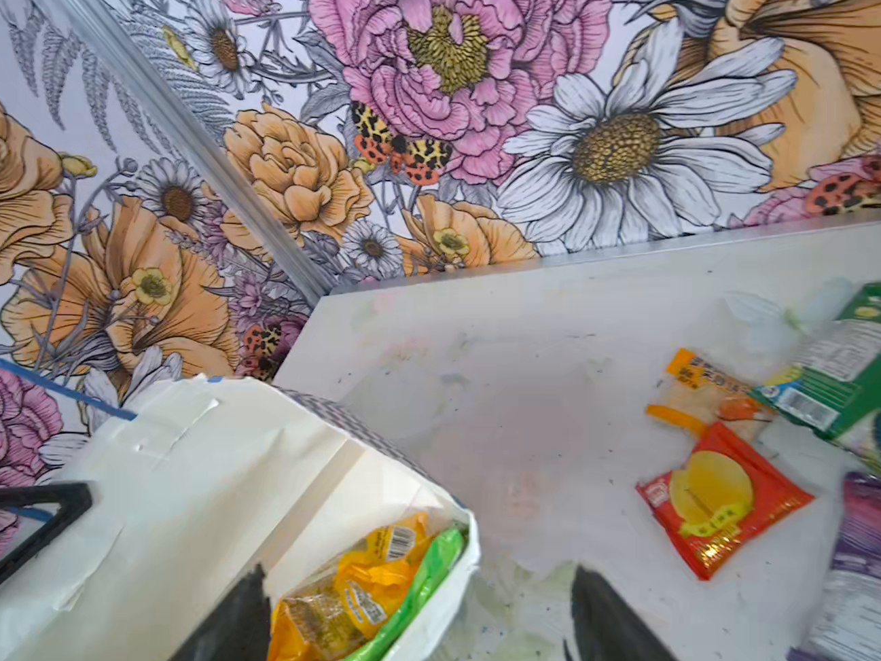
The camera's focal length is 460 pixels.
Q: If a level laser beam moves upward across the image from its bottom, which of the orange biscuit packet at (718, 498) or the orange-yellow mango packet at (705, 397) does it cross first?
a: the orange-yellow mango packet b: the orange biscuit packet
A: b: the orange biscuit packet
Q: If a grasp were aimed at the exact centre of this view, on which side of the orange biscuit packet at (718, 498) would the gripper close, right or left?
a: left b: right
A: a: left
